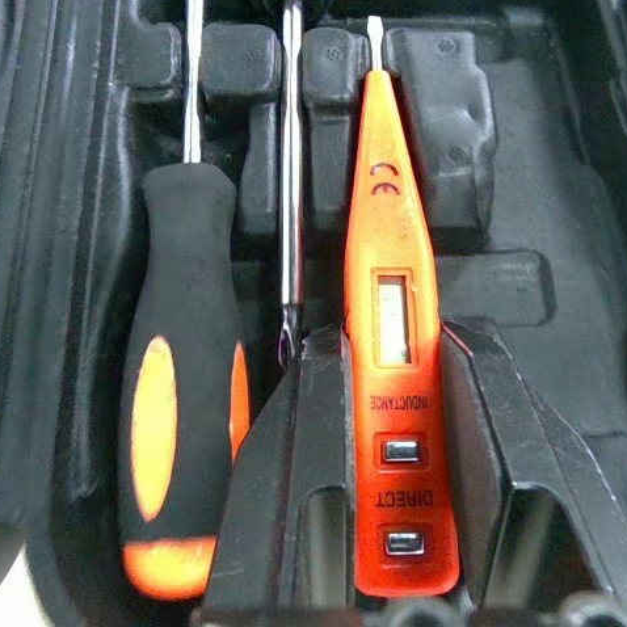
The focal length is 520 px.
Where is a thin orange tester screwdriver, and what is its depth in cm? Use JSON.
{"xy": [390, 259], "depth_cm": 9.1}
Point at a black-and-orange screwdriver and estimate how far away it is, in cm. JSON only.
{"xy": [180, 417], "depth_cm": 8.8}
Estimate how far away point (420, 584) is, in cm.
8.0
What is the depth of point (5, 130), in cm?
9.4
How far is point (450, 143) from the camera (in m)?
0.106
